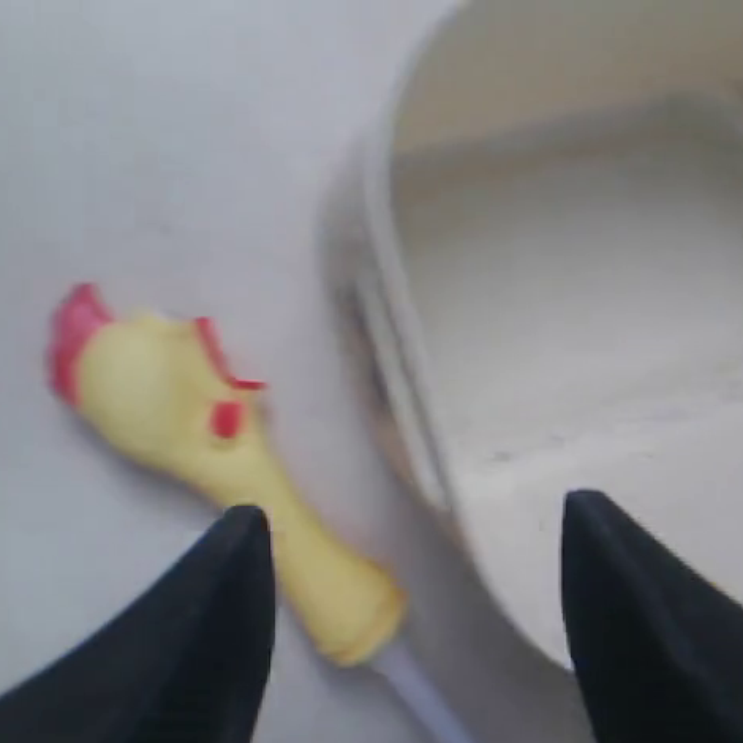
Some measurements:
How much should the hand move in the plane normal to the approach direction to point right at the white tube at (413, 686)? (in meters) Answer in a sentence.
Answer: The sideways and vertical offset from the gripper's axis to the white tube at (413, 686) is 0.002 m right and 0.194 m down.
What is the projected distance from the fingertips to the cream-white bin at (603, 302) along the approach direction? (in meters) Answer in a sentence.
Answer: Moving straight along its axis, the tool tip reaches the level of the cream-white bin at (603, 302) after 0.249 m.
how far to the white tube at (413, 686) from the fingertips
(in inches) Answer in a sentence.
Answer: The distance from the fingertips to the white tube at (413, 686) is 10.4 in.
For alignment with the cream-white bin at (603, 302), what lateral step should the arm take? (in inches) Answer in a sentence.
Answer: The lateral shift required before the jaws line up with the cream-white bin at (603, 302) is 3.6 in right.
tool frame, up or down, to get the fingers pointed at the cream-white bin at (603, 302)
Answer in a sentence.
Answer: To aim directly at the cream-white bin at (603, 302), the end effector must shift, in its own frame, down.
